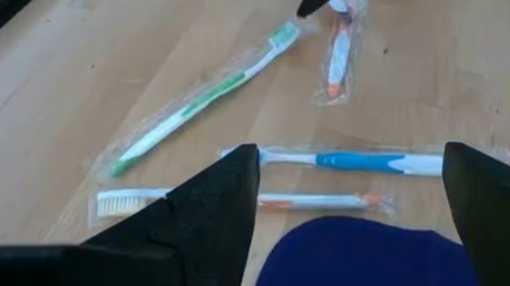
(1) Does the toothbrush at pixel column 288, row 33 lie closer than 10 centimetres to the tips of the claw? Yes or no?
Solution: no
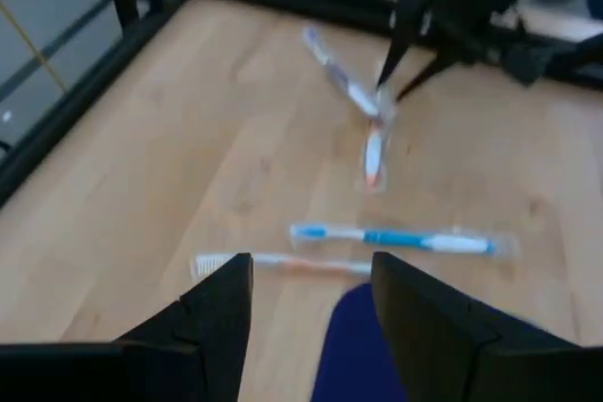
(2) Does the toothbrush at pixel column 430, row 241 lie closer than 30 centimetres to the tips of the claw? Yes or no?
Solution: yes
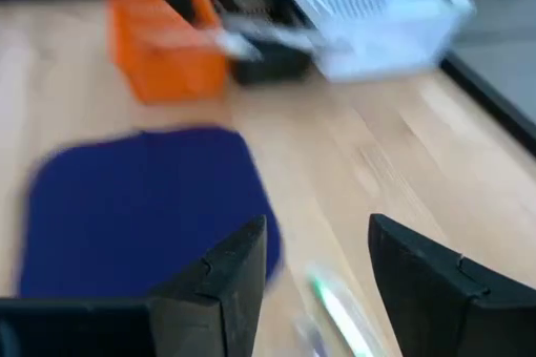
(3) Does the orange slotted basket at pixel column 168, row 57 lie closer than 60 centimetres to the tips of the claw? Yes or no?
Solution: yes
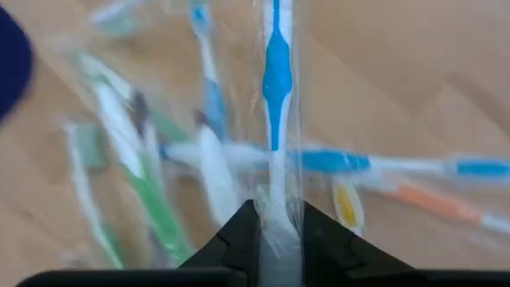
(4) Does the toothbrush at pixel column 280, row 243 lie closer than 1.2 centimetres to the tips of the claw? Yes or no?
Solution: no
